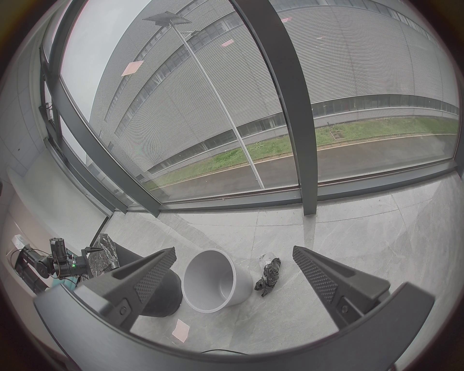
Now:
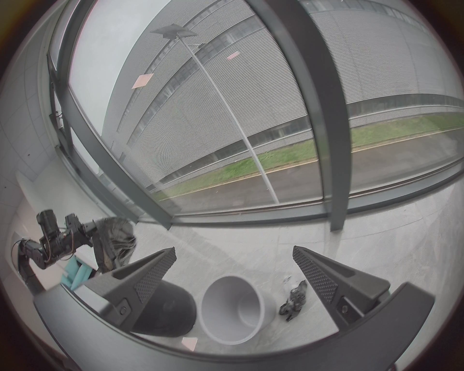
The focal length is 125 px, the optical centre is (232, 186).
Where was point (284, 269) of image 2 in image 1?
[261, 249]
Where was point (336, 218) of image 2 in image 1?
[307, 203]
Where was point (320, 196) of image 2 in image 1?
[296, 183]
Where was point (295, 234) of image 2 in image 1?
[272, 217]
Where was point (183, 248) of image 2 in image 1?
[170, 234]
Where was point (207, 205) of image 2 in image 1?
[193, 191]
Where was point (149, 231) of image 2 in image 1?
[138, 219]
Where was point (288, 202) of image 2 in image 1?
[267, 188]
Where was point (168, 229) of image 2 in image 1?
[156, 216]
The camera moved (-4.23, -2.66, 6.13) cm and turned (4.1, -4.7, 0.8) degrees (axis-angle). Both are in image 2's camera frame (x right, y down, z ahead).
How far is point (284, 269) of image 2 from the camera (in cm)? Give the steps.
In image 1: (261, 249)
Lens distortion: too large to triangulate
Estimated depth ≈ 48.0 cm
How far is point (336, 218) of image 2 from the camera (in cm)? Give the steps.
In image 1: (307, 203)
Lens distortion: too large to triangulate
Estimated depth ≈ 42.4 cm
